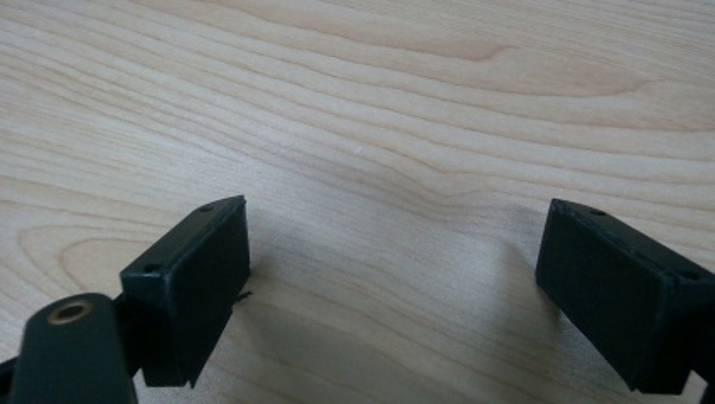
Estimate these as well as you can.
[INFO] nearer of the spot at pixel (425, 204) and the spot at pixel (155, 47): spot at pixel (425, 204)
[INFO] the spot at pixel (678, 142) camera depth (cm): 12.6
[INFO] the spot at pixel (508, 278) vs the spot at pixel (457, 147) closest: spot at pixel (508, 278)
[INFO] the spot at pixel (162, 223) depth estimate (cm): 11.2
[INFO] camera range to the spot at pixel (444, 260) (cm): 10.7
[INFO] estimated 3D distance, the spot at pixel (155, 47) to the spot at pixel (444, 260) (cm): 13.8
